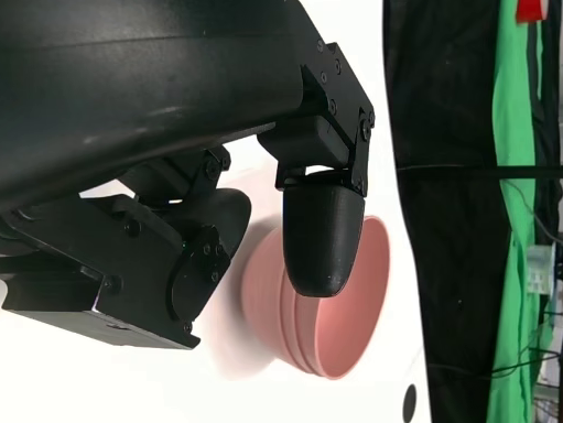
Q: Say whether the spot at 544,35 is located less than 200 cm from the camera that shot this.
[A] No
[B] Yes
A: B
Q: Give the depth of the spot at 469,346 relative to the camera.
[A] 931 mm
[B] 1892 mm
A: A
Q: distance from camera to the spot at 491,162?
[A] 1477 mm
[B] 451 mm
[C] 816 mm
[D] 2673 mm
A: C
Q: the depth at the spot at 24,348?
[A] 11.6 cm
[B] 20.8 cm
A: B
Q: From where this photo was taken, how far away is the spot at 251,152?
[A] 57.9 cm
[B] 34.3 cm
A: B
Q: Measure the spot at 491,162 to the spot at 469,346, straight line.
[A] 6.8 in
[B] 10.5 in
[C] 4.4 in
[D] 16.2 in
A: D
